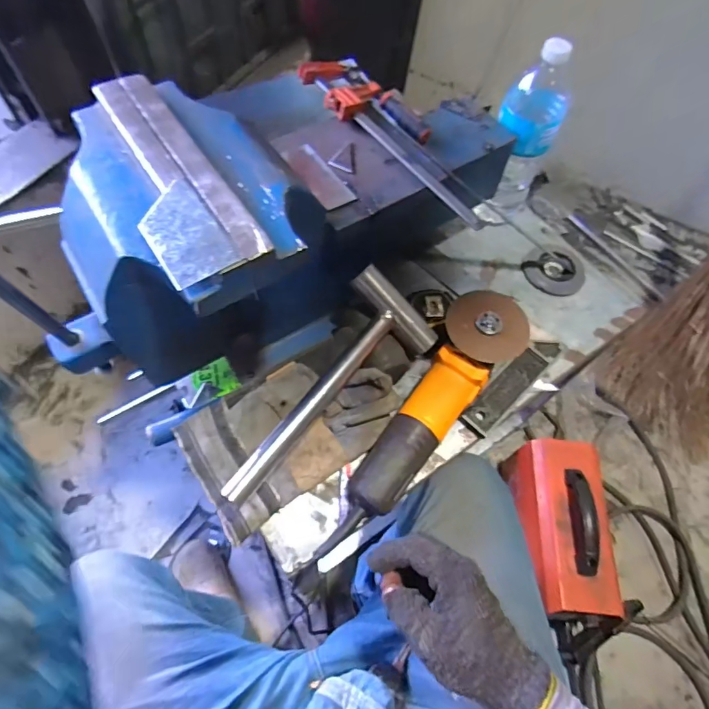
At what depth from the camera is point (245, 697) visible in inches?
18.02

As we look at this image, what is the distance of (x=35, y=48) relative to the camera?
2.896ft

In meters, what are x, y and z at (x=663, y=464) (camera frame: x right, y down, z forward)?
(0.758, 0.270, 1.142)

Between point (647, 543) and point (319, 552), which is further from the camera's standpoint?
point (647, 543)

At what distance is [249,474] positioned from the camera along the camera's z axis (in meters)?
0.444

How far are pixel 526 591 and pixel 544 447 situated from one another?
45.2 cm

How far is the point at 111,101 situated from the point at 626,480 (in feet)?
4.015

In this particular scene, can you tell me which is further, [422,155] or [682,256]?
[682,256]

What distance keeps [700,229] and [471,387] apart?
1.420 metres

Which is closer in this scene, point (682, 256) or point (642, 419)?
point (642, 419)

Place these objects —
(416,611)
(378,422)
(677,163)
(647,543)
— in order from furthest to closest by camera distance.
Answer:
(677,163), (647,543), (378,422), (416,611)

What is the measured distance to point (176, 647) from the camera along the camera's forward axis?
1.553 feet

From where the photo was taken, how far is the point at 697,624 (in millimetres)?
970

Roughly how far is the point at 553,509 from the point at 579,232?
977 millimetres

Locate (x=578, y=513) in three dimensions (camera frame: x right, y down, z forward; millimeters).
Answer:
(407, 290, 847)

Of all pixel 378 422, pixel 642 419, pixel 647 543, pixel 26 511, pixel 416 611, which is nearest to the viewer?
pixel 26 511

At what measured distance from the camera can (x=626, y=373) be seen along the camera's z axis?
1215mm

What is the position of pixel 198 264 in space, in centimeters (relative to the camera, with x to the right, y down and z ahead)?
(-11.6, -6.7, 34.6)

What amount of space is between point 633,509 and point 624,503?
0.073ft

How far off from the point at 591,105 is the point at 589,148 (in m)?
0.140

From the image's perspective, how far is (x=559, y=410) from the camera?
118.0 cm

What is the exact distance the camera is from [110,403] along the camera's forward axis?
109.5 centimetres

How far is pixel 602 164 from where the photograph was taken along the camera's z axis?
63.44 inches
